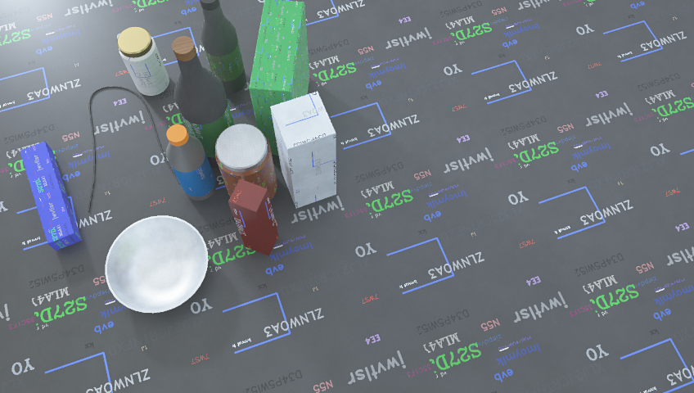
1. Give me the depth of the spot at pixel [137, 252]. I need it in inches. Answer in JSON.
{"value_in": 43}
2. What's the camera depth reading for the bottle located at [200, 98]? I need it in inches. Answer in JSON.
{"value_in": 39}
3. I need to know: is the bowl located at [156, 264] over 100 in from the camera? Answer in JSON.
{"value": false}
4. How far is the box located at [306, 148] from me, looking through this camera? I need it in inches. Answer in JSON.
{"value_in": 38}
